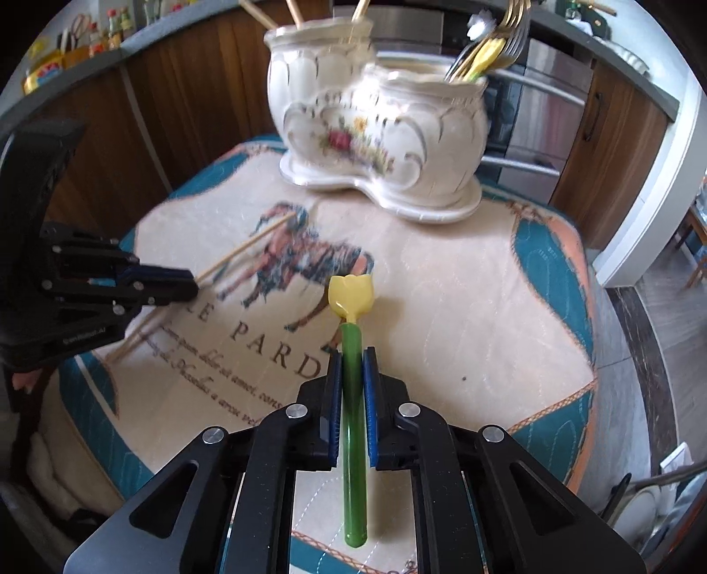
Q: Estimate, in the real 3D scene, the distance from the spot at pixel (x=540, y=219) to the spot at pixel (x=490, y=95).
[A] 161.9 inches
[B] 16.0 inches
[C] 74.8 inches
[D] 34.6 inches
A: B
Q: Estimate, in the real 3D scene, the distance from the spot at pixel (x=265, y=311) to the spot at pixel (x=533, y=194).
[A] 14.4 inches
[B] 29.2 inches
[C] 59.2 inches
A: B
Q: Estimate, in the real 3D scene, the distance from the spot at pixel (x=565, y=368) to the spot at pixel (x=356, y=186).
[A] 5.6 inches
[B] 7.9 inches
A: B
